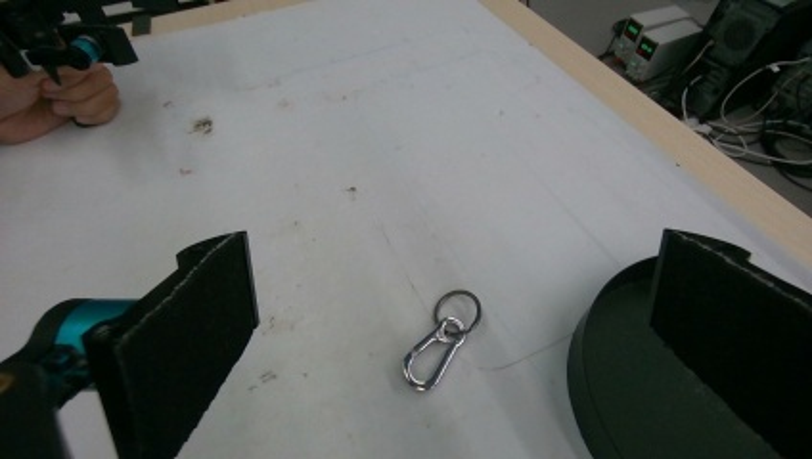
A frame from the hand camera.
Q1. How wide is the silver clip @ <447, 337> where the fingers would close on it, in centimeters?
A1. 1.9 cm

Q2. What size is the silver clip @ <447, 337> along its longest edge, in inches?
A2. 1.8 in.

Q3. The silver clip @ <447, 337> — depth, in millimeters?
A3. About 243 mm.

